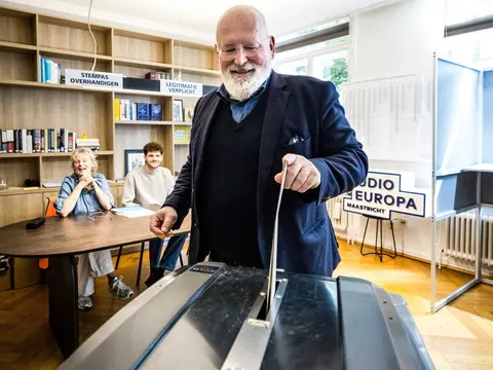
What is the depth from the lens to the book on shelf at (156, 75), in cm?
475.8
